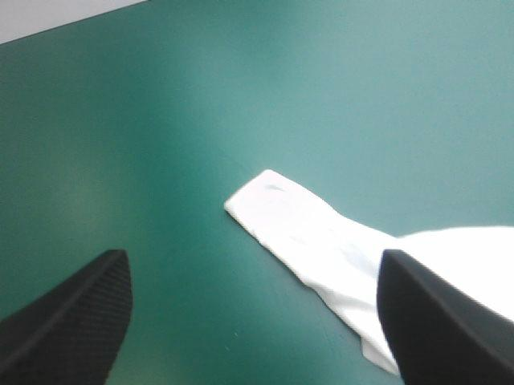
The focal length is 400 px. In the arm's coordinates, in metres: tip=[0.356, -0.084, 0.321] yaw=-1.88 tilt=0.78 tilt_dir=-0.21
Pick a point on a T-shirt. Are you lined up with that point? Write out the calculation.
T-shirt: pixel (320, 241)
Where the gripper would land if lowered vertically: (286, 323)
Error right in the picture ~ 0.036 m
Error up in the picture ~ 0.069 m
Picture right, in the arm's axes = (cos(yaw), sin(yaw)) = (cos(-1.88), sin(-1.88)) = (-0.304, -0.953)
Picture up, in the arm's axes = (-sin(yaw), cos(yaw)) = (0.953, -0.304)
Move = error right * picture right + error up * picture up = 0.036 * (-0.304, -0.953) + 0.069 * (0.953, -0.304) = (0.055, -0.055) m
New position = tip + move = (0.356, -0.084) + (0.055, -0.055) = (0.411, -0.139) m
Distance to move = sqrt(0.055**2 + (-0.055)**2) = 0.078 m
Lined up (within 0.02 m)? 0.078 >= 0.02, so no
